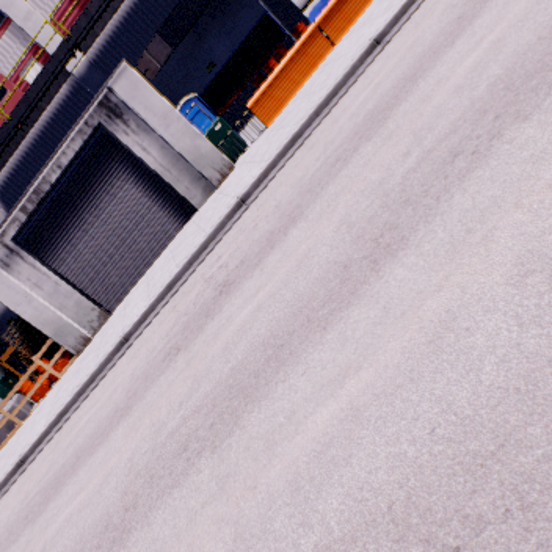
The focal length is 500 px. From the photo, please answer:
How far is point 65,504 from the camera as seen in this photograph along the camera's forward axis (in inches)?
339

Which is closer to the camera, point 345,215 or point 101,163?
point 345,215

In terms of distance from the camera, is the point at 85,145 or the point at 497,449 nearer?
the point at 497,449

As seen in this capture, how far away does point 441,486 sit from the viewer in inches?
135

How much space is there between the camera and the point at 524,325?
3978mm

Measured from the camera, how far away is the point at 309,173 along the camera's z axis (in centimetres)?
1120

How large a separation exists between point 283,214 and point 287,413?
19.5 feet

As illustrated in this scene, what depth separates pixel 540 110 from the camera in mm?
6008

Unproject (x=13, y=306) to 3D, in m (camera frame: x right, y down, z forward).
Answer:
(-9.42, 1.06, 16.68)

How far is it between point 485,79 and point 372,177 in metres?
1.80

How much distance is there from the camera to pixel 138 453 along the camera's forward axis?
762 centimetres

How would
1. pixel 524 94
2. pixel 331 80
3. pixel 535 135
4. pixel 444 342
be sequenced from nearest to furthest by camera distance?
1. pixel 444 342
2. pixel 535 135
3. pixel 524 94
4. pixel 331 80

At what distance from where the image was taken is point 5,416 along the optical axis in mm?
17510

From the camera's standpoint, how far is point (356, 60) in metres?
13.9

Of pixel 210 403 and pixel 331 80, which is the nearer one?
pixel 210 403

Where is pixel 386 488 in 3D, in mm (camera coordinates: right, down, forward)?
(794, 1577, 3717)

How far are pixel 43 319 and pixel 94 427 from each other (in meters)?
7.98

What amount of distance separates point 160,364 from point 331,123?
693cm

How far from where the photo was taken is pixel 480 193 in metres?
5.69

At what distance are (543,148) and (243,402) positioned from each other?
13.3 feet

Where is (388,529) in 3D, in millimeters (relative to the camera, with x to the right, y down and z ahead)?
(758, 1757, 3448)

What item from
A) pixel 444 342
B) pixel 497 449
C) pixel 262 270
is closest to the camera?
pixel 497 449

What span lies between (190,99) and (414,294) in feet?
66.9
